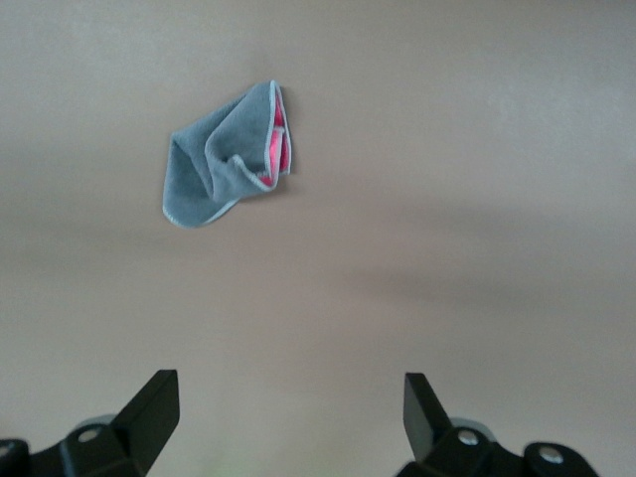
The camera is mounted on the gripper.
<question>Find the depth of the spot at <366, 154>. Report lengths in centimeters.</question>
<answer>The camera sees the spot at <366, 154> at a depth of 46 centimeters.</answer>
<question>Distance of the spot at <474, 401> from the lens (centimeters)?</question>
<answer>The depth of the spot at <474, 401> is 57 centimeters.</answer>
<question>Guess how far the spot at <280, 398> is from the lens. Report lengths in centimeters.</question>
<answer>The spot at <280, 398> has a depth from the camera of 57 centimeters.</answer>
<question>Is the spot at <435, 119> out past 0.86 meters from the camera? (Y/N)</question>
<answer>N.</answer>
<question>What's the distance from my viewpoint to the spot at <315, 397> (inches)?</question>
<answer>In this image, the depth of the spot at <315, 397> is roughly 22 inches.</answer>
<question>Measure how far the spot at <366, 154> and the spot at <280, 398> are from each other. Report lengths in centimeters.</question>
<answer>The segment joining the spot at <366, 154> and the spot at <280, 398> has a length of 37 centimeters.</answer>
